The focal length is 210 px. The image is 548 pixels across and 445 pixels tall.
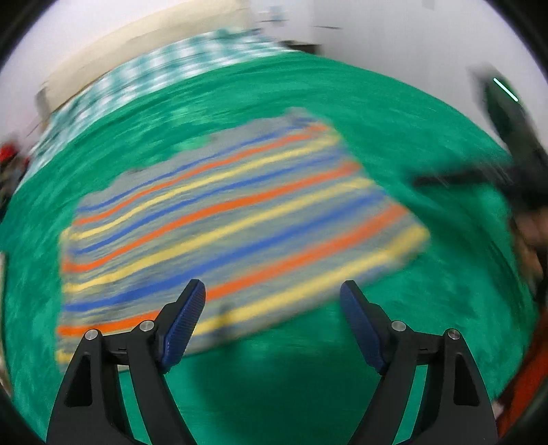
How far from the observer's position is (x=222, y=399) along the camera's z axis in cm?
9.9

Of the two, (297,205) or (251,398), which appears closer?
(251,398)

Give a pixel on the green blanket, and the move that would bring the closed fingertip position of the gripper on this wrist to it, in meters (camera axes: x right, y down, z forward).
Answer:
(393, 113), offset (0.211, -0.231, 0.152)

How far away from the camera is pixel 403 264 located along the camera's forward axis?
0.453 ft

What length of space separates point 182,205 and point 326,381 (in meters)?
0.191

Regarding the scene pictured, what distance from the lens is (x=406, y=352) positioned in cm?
5.2

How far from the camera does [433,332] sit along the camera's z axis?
0.343 feet

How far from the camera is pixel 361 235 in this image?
0.158 meters

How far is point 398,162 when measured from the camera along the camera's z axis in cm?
20.7

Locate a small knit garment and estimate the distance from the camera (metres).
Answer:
(239, 219), 0.180 metres

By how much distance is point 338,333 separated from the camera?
0.119 m

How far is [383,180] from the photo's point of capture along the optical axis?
7.51 inches

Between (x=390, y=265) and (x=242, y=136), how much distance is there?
22.6 centimetres

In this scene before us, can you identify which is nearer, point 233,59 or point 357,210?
point 357,210

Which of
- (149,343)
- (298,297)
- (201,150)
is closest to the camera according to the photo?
(149,343)

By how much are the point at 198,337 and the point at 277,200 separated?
0.130 m

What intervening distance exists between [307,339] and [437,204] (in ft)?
0.598

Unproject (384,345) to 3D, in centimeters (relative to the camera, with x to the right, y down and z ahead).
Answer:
(4.1, 4.3, 6.0)

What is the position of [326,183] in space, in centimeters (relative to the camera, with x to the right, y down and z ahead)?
(5.3, -4.2, 19.5)
